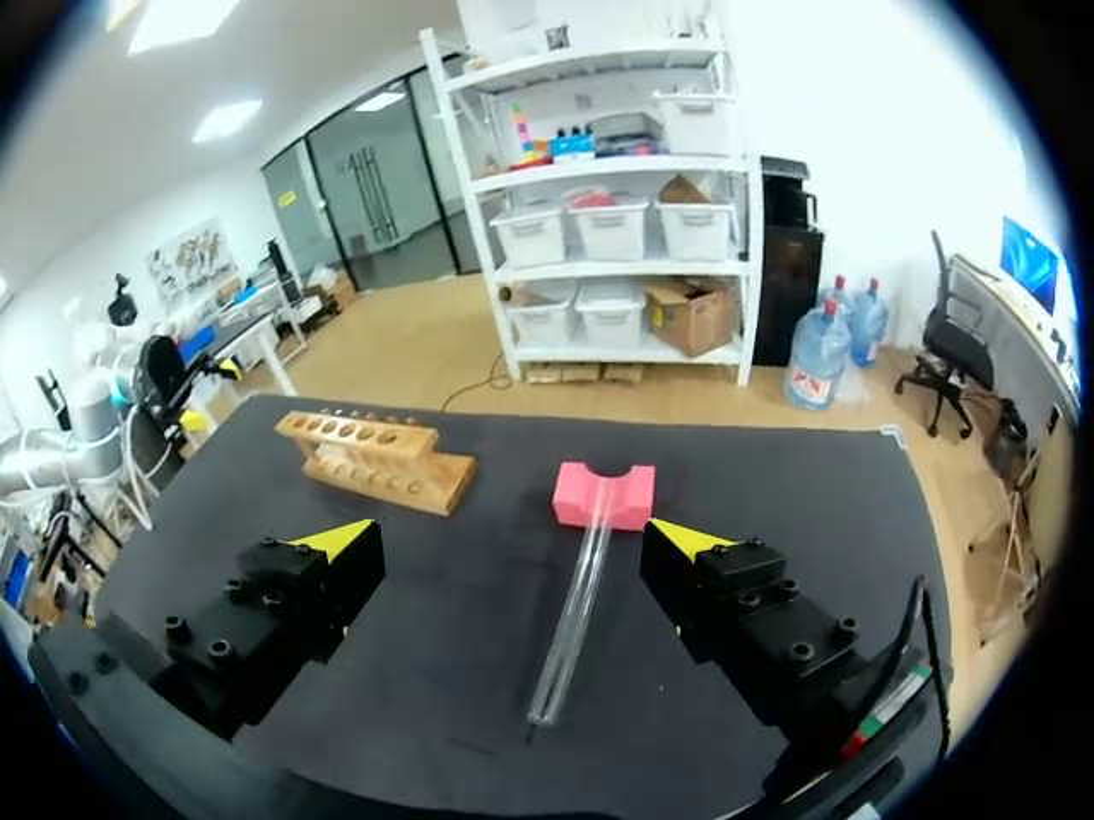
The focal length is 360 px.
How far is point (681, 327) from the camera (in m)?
1.397
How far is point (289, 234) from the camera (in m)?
3.796
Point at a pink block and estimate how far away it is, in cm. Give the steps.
Position in the image: (578, 486)
Opposite edges: (554, 493), (652, 499)
Apparent size = √((652 - 554)² + (499 - 493)²) = 98 px
Actual size ≈ 7.9 cm
Distance = focal length · actual size / apparent size = 360 · 7.9 / 98 = 29.0 cm
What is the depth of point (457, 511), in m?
0.339
